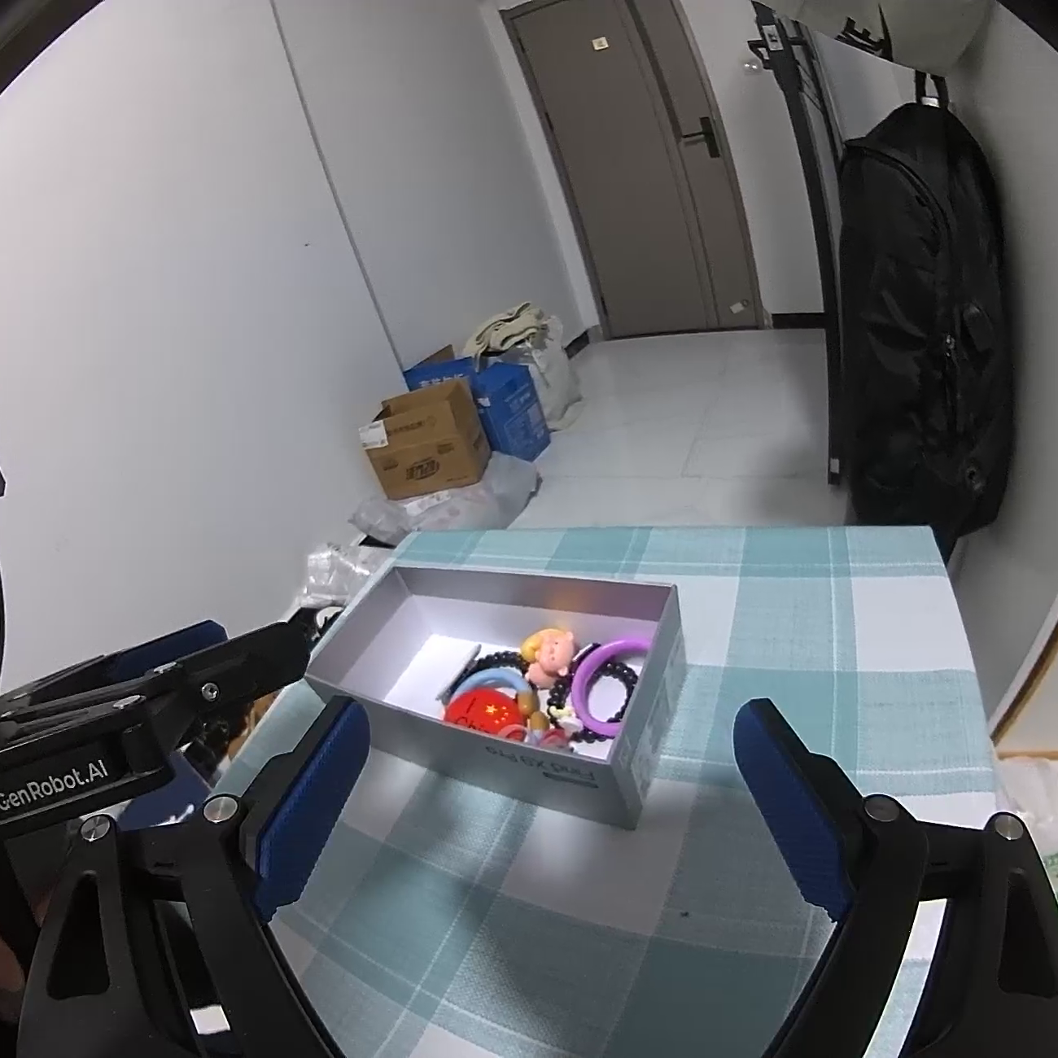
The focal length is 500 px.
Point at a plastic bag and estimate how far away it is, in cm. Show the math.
Position in the image: (489, 504)
Edge pixels: (371, 536), (538, 476)
Size in the image = √((538 − 371)² + (536 − 476)²) = 177 px
Actual size ≈ 45.8 cm
Distance = focal length × actual size ÷ size in the image = 500 × 45.8 ÷ 177 = 129.4 cm
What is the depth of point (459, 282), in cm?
152.9
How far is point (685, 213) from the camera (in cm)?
186.9
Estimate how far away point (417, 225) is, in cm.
129.9
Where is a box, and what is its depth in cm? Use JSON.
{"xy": [417, 622], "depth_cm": 32.5}
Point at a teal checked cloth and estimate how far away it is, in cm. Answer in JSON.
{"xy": [461, 920], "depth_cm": 17.8}
